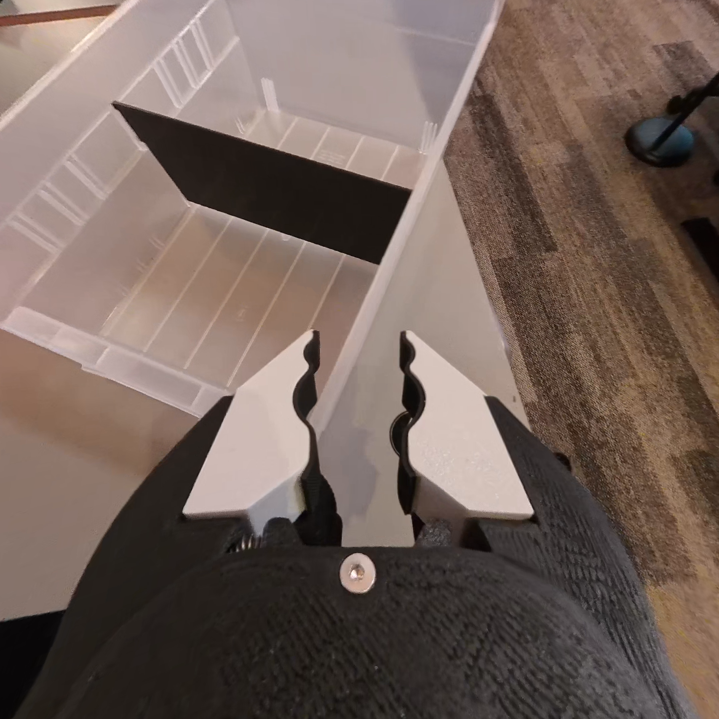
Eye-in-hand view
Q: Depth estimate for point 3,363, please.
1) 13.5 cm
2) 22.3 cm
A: 2
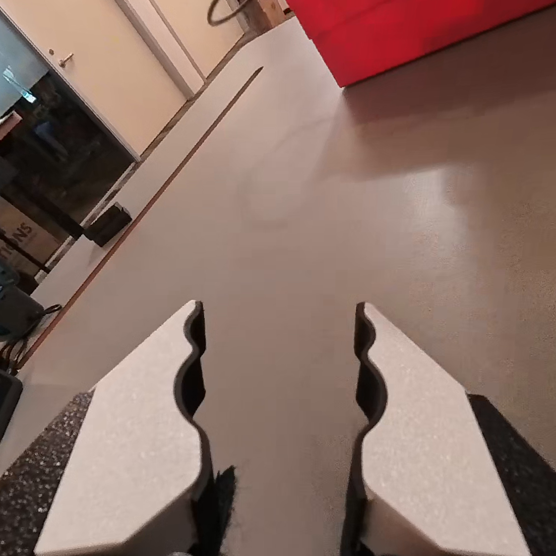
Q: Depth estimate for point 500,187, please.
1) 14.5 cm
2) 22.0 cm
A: 2
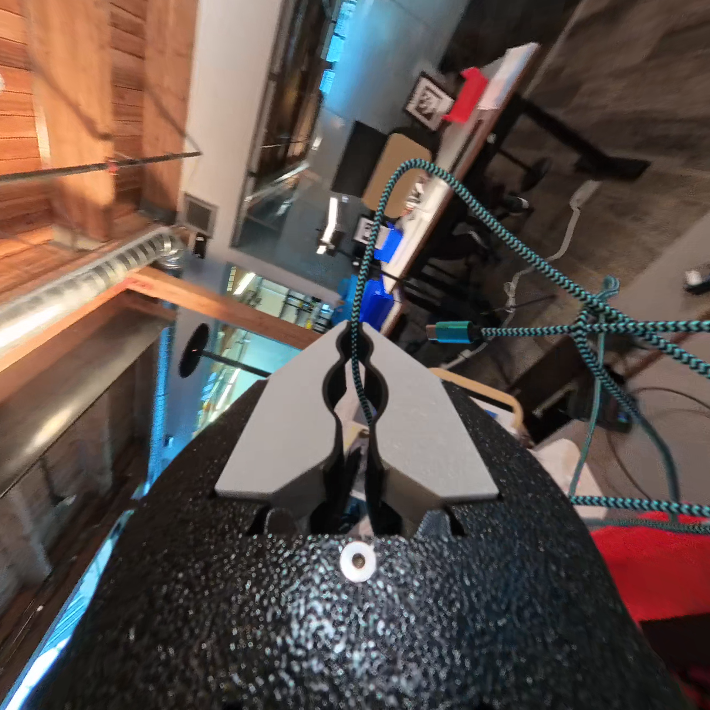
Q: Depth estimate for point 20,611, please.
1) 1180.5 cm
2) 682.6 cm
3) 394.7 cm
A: 3
